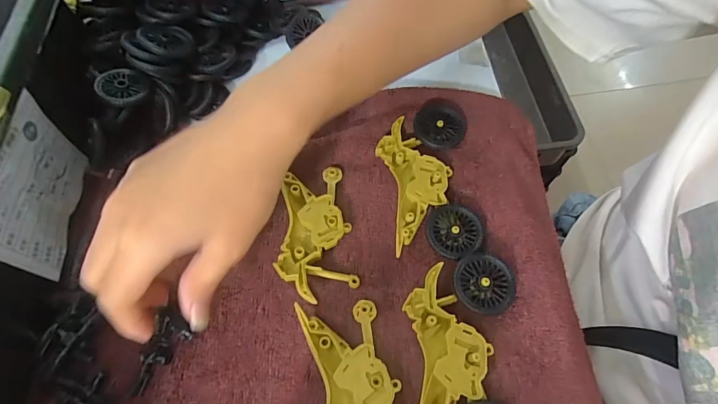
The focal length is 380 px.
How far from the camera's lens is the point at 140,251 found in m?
0.175

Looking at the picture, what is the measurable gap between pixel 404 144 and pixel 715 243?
0.631 feet

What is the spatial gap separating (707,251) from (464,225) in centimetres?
13.5

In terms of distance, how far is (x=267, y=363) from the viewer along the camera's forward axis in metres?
0.232

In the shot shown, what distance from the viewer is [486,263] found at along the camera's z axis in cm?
24.2

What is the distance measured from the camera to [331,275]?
251mm

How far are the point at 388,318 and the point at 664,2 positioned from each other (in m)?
0.242

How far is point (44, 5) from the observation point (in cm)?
26.4

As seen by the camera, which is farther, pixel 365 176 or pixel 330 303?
pixel 365 176

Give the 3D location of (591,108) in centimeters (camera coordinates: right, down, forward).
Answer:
(54.7, -21.9, 90.1)

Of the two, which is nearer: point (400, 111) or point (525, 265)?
point (525, 265)

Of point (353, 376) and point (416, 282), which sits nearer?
point (353, 376)

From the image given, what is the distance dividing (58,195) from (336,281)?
0.207 metres

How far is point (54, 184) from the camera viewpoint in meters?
0.271

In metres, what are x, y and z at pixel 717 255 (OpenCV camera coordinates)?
(0.198, 0.029, 0.210)

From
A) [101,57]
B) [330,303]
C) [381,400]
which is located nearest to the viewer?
[381,400]

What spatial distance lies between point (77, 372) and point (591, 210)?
1.468 feet

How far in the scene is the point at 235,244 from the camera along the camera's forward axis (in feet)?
0.647

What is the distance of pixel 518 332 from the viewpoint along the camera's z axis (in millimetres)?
231

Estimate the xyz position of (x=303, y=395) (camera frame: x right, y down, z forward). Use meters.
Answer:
(-0.032, 0.113, 0.224)

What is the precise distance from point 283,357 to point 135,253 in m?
0.108

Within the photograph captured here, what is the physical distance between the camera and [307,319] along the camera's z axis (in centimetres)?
23.3

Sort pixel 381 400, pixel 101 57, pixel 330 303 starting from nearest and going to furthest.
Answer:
pixel 381 400 → pixel 330 303 → pixel 101 57
